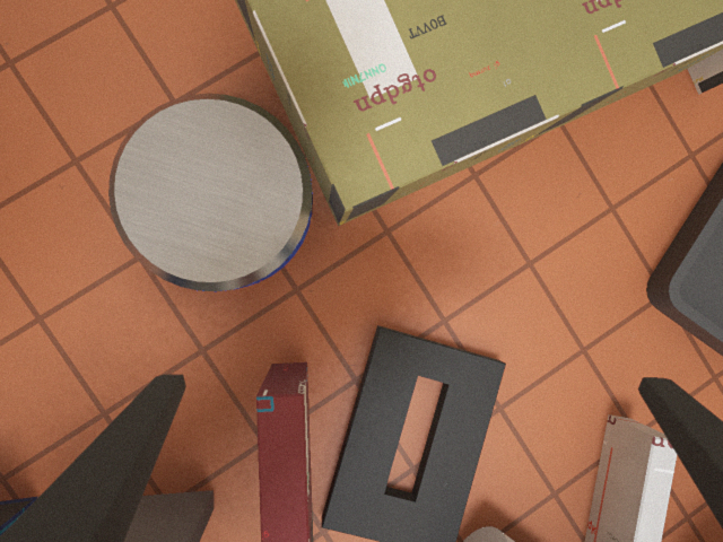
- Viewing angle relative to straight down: 5°
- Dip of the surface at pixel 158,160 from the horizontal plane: 0°
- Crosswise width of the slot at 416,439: 16 mm
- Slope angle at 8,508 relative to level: 90°
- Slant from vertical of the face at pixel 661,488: 90°
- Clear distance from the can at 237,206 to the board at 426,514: 54 mm
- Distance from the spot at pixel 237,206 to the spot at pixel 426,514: 172 mm
